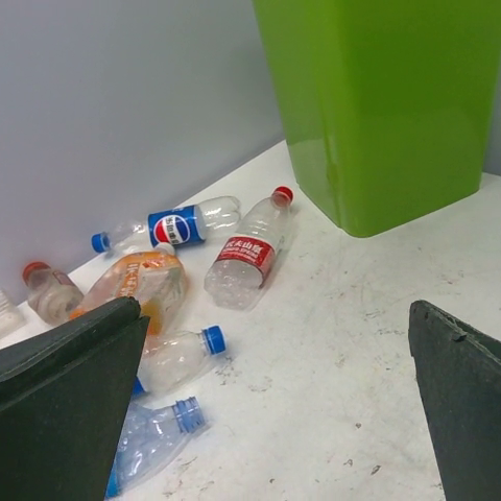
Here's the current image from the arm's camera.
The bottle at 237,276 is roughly 6.3 centimeters across.
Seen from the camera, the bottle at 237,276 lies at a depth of 57.2 centimeters.
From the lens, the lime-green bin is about 49.8 centimeters away.
